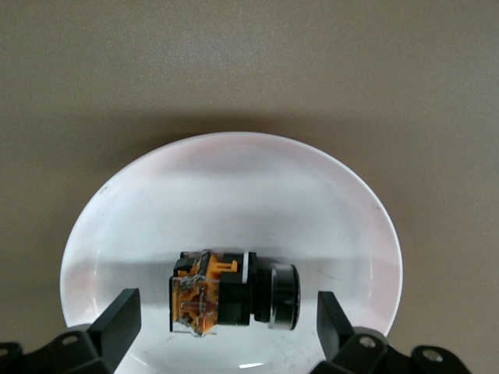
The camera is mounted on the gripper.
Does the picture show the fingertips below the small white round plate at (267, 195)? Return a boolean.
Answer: true
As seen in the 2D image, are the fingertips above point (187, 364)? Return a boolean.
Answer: true
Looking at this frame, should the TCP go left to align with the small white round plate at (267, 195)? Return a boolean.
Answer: false
